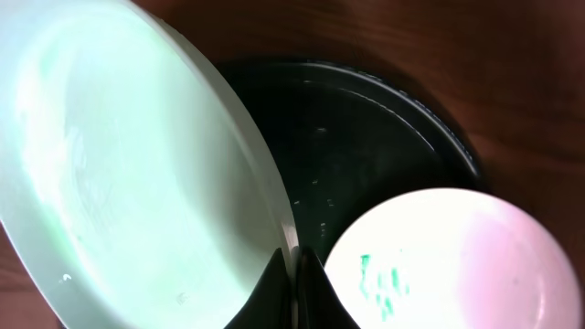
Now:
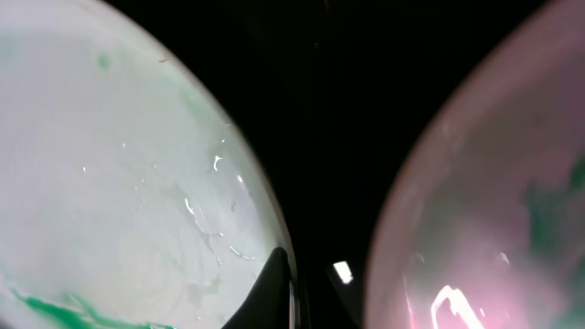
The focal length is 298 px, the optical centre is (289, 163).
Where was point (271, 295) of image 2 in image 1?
on the gripper
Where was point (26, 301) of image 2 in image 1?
out of view
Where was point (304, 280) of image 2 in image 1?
on the gripper
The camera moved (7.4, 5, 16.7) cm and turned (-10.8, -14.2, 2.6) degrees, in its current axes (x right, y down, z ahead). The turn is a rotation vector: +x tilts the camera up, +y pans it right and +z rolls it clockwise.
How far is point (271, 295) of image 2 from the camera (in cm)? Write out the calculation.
Match in image 1: it moves with the camera, so can't triangulate
Depth ≈ 6.4 cm
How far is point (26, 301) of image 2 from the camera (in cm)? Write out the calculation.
Match in image 1: out of view, so can't triangulate
Depth ≈ 15.1 cm
